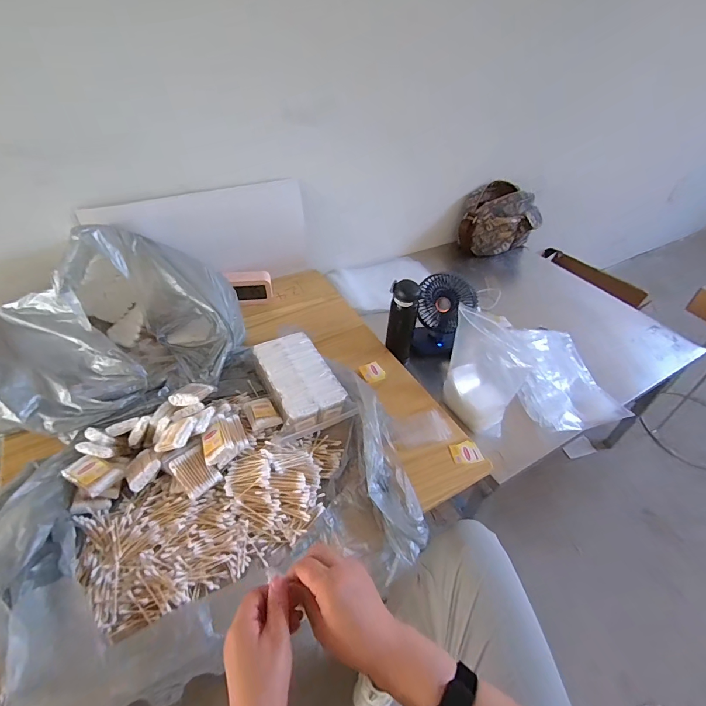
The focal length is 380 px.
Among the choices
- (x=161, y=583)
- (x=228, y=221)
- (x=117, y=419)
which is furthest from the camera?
(x=228, y=221)

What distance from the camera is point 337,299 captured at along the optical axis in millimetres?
1070

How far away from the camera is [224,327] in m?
0.793

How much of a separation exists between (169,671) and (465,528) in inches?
18.74

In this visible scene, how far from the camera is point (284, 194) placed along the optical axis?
3.370 ft

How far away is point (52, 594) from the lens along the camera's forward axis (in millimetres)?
499

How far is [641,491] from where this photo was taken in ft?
4.097

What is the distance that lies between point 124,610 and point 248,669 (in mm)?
295

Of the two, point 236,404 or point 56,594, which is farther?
point 236,404

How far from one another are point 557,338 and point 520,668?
2.536 ft

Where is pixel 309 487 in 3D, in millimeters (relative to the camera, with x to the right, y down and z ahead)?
(-72, 224, 639)

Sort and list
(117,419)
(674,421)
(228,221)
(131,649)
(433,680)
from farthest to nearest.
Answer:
(674,421), (228,221), (117,419), (131,649), (433,680)

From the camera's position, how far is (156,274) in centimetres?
82.4

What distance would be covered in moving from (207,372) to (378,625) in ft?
1.792

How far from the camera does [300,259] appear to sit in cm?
112.2

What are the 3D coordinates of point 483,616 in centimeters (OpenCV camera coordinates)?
(18.6, 37.6, 54.9)

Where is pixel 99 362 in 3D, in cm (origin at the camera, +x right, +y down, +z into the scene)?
(-46.1, 1.6, 69.7)

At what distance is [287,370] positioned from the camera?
763mm

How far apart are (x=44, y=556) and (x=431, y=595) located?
0.579 m

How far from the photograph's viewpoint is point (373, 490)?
644 millimetres

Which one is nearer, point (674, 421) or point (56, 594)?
point (56, 594)

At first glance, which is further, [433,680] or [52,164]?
[52,164]

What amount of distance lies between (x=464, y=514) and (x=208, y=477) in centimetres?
62.7
